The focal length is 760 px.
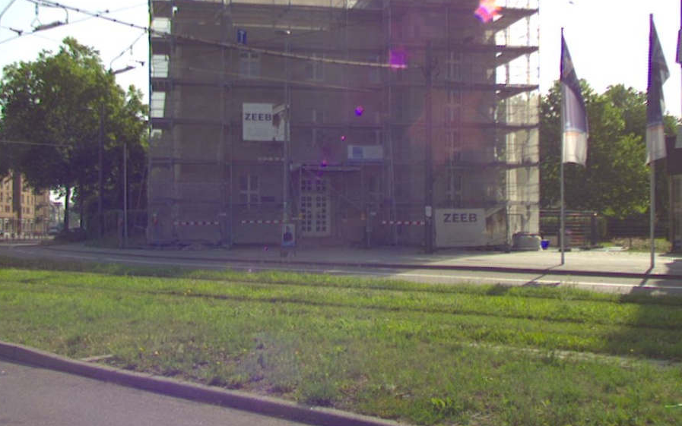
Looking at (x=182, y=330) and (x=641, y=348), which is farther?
(x=182, y=330)

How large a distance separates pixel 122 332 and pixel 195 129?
97.9 ft

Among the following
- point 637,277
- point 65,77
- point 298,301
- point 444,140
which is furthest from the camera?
point 65,77

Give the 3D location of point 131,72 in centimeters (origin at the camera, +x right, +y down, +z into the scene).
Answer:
(-566, -368, 2000)

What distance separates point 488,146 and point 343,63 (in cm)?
904

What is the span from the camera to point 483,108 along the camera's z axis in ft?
138

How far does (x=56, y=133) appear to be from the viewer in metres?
62.0

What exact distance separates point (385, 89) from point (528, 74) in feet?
26.7

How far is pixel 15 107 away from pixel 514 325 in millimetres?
58051

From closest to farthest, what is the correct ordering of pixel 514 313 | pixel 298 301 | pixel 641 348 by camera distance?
pixel 641 348 → pixel 514 313 → pixel 298 301

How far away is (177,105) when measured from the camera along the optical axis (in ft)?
124

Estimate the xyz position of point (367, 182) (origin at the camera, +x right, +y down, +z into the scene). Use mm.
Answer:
(1376, -1619, 41944)

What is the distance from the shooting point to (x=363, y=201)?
41820 mm

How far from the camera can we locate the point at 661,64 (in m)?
22.1

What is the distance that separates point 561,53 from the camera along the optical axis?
2345 centimetres

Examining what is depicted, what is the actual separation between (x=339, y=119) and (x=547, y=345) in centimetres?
3374

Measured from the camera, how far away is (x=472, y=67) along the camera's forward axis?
4197 cm

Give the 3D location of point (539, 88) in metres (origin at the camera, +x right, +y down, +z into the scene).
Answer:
(10.37, -6.42, 41.11)

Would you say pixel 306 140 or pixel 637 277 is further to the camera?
pixel 306 140

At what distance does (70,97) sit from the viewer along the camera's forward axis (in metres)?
62.6

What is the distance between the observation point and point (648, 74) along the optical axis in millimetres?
22205

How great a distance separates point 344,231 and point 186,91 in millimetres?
11174

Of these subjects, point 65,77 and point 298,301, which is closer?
point 298,301
